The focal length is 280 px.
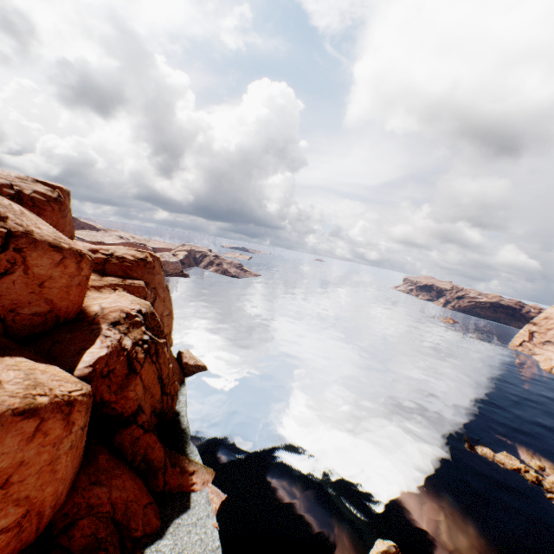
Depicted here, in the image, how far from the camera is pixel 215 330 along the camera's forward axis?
71.9 m

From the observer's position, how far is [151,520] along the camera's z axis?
22.9 metres

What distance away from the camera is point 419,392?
192ft

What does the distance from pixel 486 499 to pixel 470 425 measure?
17.8 m

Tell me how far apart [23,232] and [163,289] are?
105ft

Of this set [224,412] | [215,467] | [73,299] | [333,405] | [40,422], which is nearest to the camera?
[40,422]

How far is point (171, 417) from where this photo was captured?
37.2m

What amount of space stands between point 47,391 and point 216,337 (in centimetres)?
4969

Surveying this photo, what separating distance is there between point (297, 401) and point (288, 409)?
2992 mm

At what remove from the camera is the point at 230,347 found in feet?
208

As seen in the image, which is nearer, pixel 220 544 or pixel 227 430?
pixel 220 544

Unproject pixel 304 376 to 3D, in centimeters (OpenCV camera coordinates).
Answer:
(554, 2030, 5625)

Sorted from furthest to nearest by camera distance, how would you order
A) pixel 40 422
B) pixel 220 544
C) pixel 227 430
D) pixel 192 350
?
1. pixel 192 350
2. pixel 227 430
3. pixel 220 544
4. pixel 40 422

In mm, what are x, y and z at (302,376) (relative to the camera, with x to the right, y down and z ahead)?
(5174, 20258, 56125)

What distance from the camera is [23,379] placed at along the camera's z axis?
59.9ft

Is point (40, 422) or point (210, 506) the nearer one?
point (40, 422)

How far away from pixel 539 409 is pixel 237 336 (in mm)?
70202

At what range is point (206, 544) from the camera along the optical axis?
78.0 feet

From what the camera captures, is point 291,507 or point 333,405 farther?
point 333,405

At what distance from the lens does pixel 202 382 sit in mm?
48000

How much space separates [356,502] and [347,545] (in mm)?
5074

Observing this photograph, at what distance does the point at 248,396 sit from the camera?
152 ft

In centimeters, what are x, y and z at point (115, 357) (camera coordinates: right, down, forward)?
(-1549, 777, 2658)
